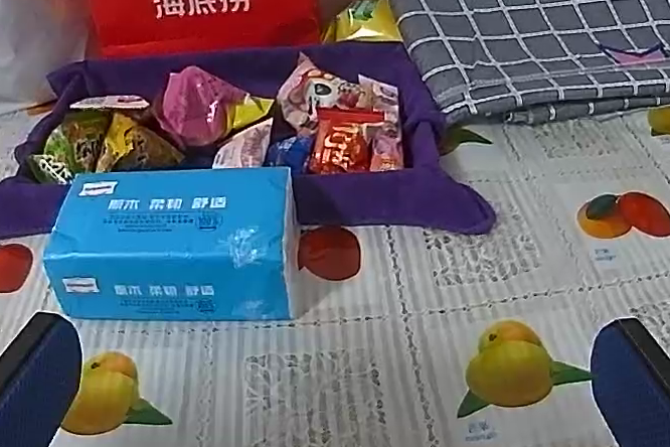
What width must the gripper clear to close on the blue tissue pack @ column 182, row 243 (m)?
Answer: The blue tissue pack @ column 182, row 243: about 0.097 metres.
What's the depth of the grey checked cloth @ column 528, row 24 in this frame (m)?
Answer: It's roughly 0.603 metres from the lens.
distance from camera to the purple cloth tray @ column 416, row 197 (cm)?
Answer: 43.4 centimetres.
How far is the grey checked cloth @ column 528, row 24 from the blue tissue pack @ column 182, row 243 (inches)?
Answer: My estimate is 16.5 inches.
